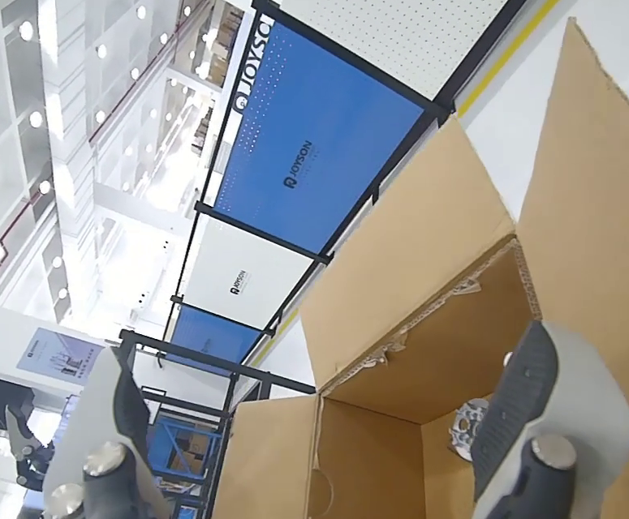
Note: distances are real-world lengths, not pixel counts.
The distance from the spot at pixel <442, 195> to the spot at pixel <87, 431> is 286 mm.
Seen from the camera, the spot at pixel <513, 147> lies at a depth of 1559 mm.
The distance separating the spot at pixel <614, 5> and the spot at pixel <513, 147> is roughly 570 mm.
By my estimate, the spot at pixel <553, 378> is 76 mm from the camera.
